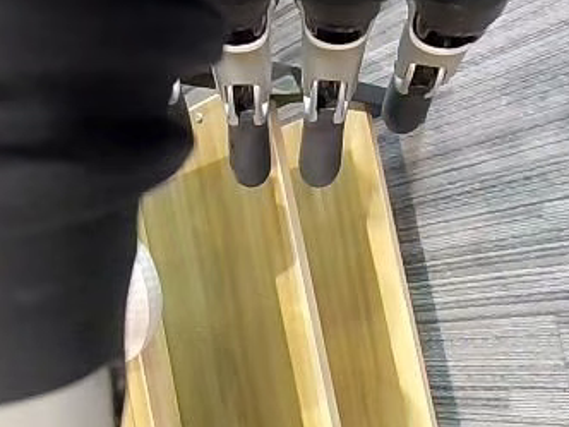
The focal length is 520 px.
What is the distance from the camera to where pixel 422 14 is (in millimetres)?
109

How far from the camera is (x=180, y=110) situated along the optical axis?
60mm

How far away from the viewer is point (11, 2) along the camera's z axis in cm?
3.9

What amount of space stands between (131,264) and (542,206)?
0.604 m

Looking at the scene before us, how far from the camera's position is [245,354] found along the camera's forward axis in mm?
502

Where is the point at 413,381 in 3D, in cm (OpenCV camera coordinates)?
(14.8, 19.2, 59.6)

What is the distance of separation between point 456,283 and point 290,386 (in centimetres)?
28.6

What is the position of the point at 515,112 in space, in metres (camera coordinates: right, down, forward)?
(0.264, -0.116, 0.589)

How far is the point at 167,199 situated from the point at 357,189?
221 millimetres

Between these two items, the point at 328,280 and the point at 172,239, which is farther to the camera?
the point at 328,280

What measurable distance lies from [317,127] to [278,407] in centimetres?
38.0

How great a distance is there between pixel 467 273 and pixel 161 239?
14.72 inches

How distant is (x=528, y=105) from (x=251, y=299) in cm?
37.8

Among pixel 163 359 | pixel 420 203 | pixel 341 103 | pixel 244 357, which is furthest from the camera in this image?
pixel 420 203

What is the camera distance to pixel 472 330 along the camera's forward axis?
0.649m

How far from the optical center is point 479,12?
0.100 m

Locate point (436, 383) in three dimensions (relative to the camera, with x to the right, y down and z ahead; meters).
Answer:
(0.201, 0.224, 0.690)

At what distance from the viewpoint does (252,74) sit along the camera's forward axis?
0.440 feet

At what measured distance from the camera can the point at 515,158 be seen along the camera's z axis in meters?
0.594

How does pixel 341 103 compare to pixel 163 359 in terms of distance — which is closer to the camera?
pixel 341 103

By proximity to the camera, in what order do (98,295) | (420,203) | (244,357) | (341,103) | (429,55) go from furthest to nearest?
(420,203) → (244,357) → (341,103) → (429,55) → (98,295)

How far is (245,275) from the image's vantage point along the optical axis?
495mm

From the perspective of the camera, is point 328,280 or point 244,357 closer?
point 244,357
